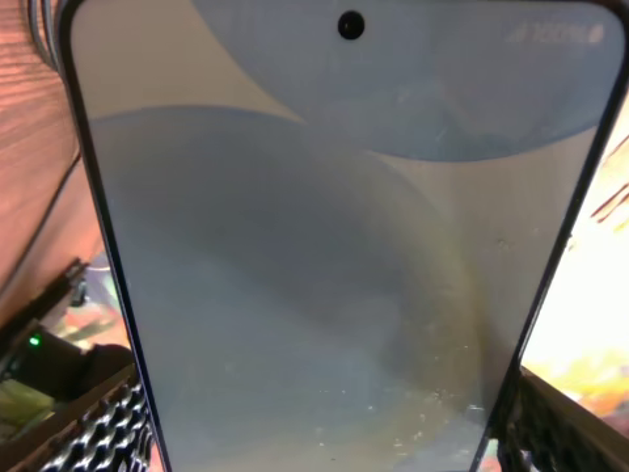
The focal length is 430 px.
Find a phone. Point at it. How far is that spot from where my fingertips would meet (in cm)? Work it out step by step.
Where the fingertips would meet: pixel (306, 387), depth ~ 9.5 cm
Phone: pixel (336, 236), depth ~ 6.9 cm
Ahead = object depth - fingertip depth = 6.9 - 9.5 = -2.6 cm
Right of the fingertips ~ 0.5 cm
Down from the fingertips ~ -3.4 cm
Total distance = sqrt(ahead**2 + right**2 + down**2) = sqrt((-2.6)**2 + 0.5**2 + (-3.4)**2) = 4.3 cm
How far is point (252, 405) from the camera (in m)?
0.089
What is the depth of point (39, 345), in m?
0.493
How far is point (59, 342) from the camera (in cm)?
50.8
